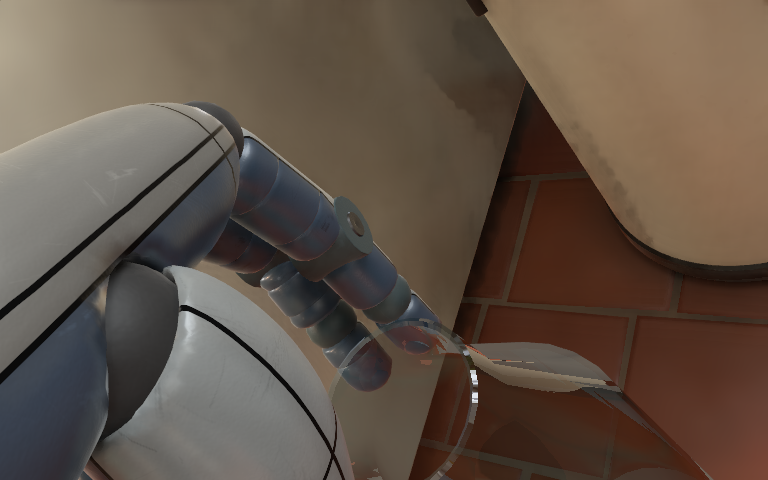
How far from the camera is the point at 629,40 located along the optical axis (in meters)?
0.364

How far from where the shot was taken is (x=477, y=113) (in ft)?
2.258

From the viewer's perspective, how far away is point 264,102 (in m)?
0.474

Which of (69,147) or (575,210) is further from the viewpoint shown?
(575,210)

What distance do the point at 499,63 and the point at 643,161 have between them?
297 mm

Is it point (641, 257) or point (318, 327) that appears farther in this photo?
point (641, 257)

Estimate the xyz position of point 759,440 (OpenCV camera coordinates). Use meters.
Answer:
(0.276, 0.147, 0.502)

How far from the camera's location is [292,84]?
49.4 centimetres

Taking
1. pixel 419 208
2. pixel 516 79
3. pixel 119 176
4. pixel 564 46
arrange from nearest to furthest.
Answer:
pixel 119 176 < pixel 564 46 < pixel 419 208 < pixel 516 79

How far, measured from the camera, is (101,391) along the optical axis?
7.2 cm

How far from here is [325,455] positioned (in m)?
0.092

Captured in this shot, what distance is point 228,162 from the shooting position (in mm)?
115

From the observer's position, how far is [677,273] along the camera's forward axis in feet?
1.971

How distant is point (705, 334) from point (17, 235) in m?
0.580

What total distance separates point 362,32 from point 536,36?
7.68 inches

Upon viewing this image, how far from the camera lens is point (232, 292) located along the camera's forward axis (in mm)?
90

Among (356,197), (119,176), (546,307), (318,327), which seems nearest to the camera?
(119,176)

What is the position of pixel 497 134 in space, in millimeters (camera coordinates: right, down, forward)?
(120, -111, 719)

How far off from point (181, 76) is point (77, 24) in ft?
0.222

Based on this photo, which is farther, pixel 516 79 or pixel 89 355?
pixel 516 79

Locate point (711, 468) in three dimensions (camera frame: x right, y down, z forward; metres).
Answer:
(0.245, 0.171, 0.510)

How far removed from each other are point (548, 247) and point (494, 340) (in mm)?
109

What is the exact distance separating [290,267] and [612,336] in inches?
19.41
